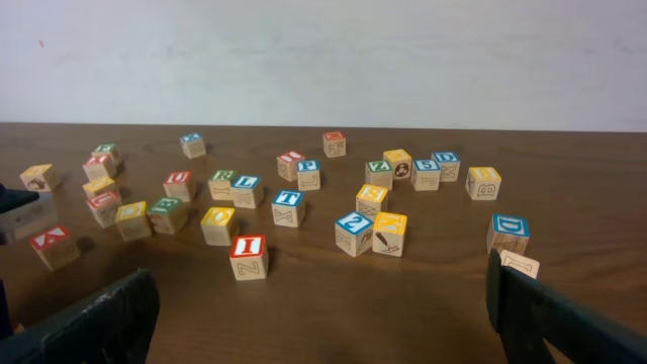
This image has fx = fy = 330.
- Would a 30cm forward shift leave the gripper's fingertips beyond the red-lettered block at <55, 246>? Reply YES or NO.
- YES
- Are the parallel jaws to the right of the wooden cube at <248, 256>? Reply YES or NO.
- YES
- Is the red-lettered block at <55, 246> left of the claw? Reply YES or NO.
- YES
- Looking at the picture, would you say the J-marked block at <354, 226> is left or right of the red-lettered block at <55, 246>?
- right
